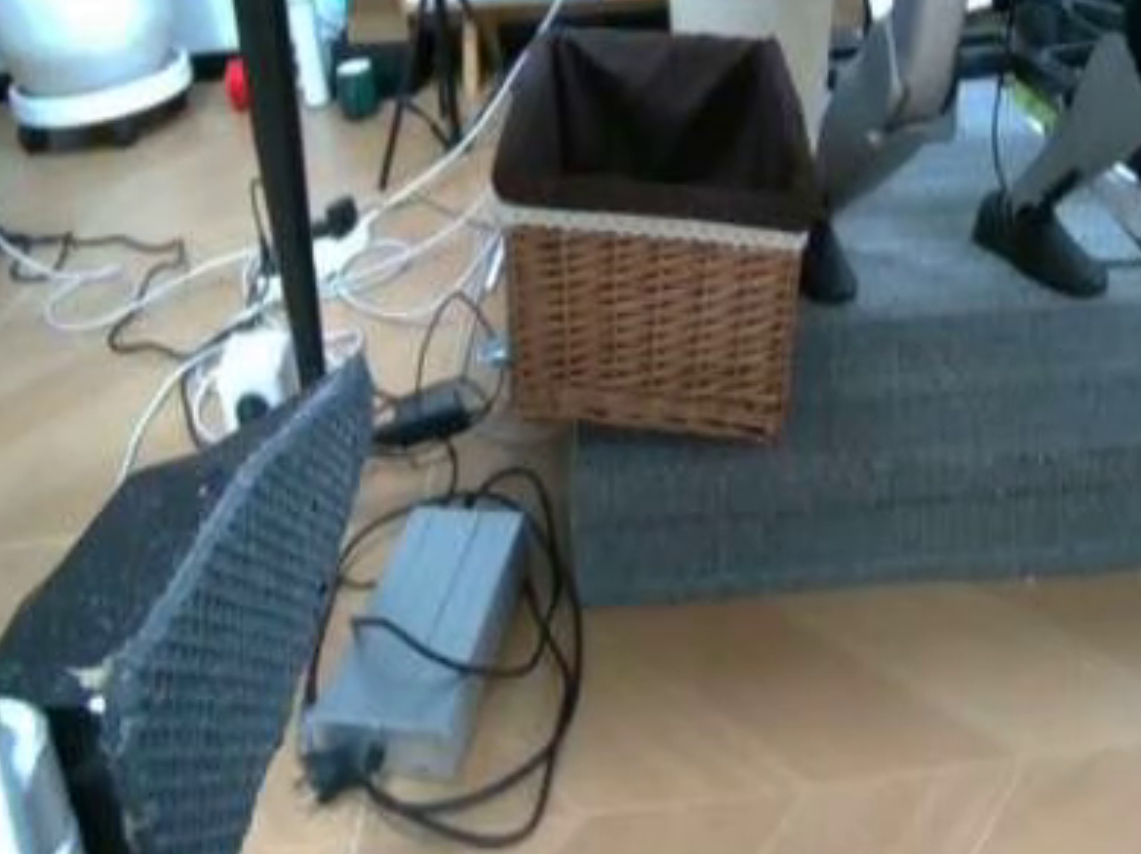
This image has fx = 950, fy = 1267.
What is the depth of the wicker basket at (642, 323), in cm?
96.0
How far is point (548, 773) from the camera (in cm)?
85.5
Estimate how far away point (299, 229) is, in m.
0.969
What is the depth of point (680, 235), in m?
0.919
